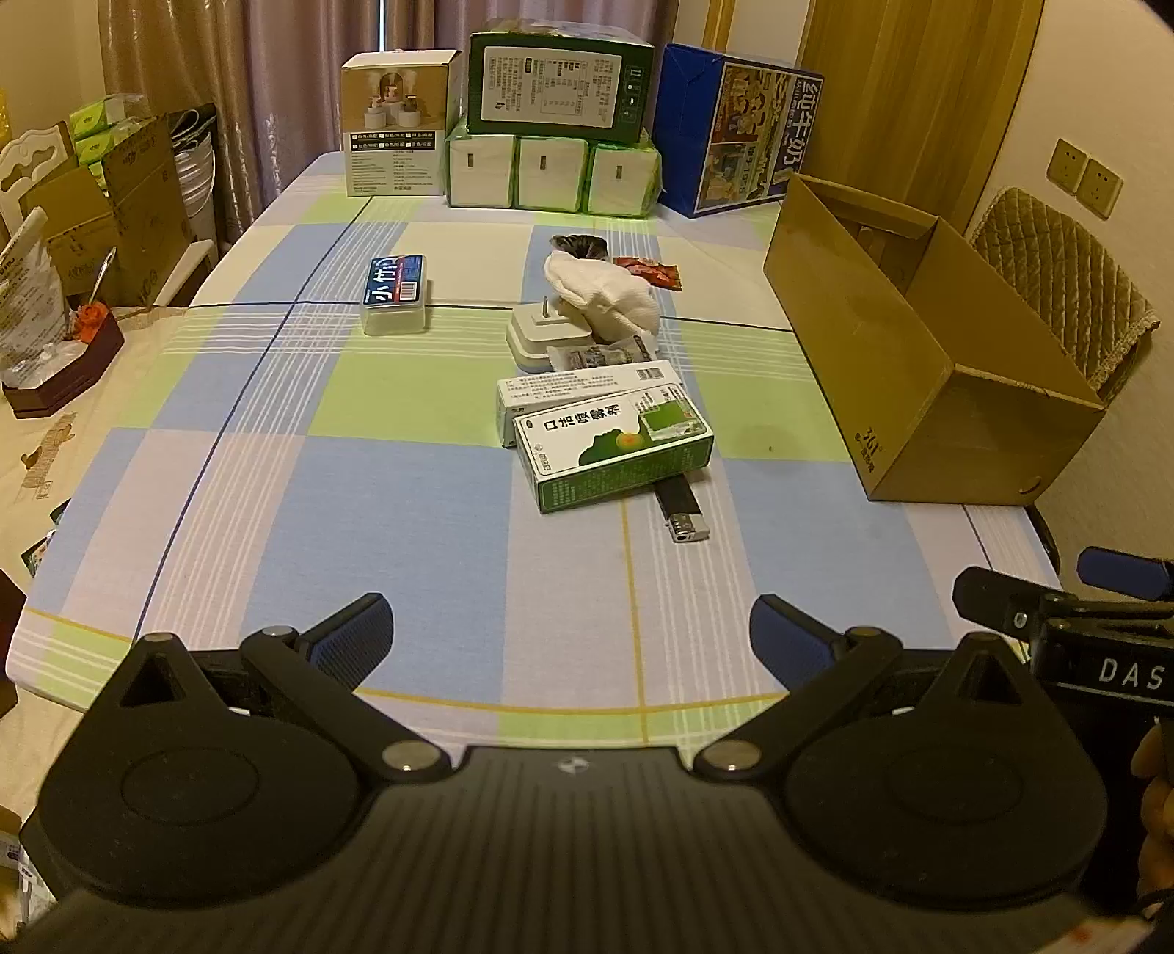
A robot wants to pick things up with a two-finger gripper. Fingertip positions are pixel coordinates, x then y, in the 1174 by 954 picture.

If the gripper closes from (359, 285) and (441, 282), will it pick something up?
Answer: Yes

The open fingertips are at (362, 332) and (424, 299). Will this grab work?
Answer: No

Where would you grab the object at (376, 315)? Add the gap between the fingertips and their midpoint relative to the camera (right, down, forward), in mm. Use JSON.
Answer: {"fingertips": [[358, 303], [437, 297]], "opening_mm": 73, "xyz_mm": [-156, -148, 457]}

